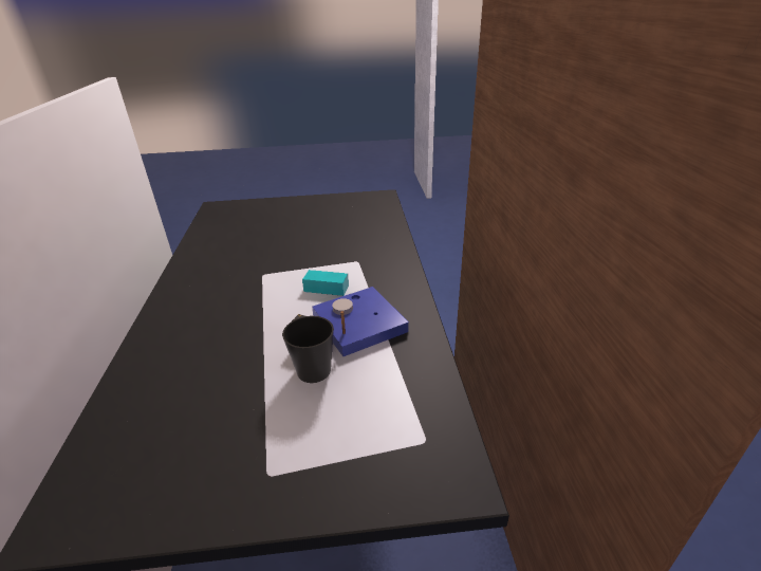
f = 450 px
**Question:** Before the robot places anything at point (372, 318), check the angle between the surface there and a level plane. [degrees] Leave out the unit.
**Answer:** 1

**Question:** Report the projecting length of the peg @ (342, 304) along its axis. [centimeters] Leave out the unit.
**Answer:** 1.1

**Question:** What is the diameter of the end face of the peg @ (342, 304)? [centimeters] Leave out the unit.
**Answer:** 4.0

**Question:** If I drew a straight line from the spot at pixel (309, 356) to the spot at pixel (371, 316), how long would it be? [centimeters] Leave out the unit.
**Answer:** 19.1

